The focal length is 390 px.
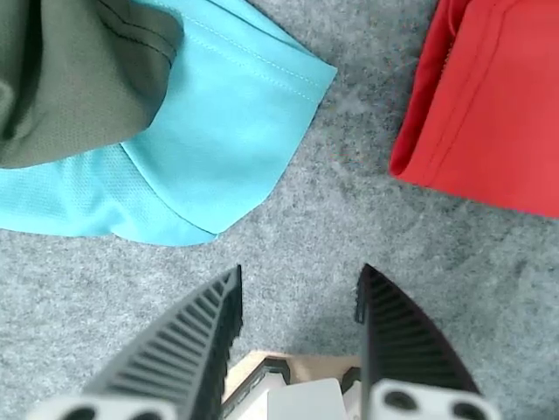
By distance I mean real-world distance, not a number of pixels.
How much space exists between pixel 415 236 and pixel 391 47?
0.097 metres

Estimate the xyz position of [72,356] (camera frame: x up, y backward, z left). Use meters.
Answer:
(-0.086, -0.234, 0.121)

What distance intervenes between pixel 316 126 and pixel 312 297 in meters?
0.095

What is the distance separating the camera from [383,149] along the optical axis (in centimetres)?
19.8

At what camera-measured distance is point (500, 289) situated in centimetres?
22.8

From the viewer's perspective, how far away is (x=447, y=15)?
170 mm

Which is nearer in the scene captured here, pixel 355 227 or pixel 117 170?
pixel 117 170

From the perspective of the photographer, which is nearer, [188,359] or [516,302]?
[188,359]

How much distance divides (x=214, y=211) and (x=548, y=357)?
227mm

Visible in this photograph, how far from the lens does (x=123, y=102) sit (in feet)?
0.483

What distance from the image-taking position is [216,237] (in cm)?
21.0

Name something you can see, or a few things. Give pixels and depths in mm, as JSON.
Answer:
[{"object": "pale turquoise knit shirt", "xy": [210, 149], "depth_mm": 184}, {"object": "dark olive-grey shirt", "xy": [79, 79], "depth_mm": 143}]

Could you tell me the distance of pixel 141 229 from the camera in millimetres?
184

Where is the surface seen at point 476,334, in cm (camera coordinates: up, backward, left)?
(-7.4, -23.8, -11.9)

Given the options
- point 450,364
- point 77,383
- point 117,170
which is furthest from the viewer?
point 77,383

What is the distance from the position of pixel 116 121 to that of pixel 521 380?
0.277 m

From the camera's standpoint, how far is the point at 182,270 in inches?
8.55

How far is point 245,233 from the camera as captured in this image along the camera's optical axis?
0.210m
